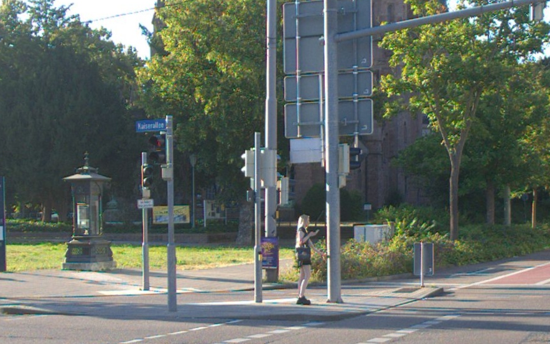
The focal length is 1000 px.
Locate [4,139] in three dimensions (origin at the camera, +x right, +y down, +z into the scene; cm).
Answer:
(-1676, -188, 6297)

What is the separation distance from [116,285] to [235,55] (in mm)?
26915

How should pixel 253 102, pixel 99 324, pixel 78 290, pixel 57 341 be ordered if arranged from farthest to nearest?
1. pixel 253 102
2. pixel 78 290
3. pixel 99 324
4. pixel 57 341

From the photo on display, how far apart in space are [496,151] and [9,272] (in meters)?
26.7

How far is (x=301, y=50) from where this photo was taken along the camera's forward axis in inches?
858

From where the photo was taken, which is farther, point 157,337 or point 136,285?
point 136,285

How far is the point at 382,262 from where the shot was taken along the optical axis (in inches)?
1248

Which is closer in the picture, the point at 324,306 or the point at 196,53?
the point at 324,306

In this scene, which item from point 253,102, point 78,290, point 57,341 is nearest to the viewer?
point 57,341

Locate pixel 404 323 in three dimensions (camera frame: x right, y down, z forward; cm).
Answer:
(210, 235, 1624)

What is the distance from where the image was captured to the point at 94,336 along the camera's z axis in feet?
47.9

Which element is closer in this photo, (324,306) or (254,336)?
(254,336)

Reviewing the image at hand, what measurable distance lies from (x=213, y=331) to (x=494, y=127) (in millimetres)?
35461

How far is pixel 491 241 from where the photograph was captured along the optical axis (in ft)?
150

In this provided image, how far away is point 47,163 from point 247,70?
17.4 meters

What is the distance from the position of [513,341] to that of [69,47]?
195 feet

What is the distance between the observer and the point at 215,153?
56.3 m

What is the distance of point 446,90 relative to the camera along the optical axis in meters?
45.6

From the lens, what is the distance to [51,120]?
62.7 metres

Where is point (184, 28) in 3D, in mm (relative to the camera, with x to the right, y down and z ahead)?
(-4720, -7145, 53086)

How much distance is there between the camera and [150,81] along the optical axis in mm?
61928

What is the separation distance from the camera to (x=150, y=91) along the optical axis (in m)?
54.8

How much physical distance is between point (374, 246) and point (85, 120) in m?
32.4
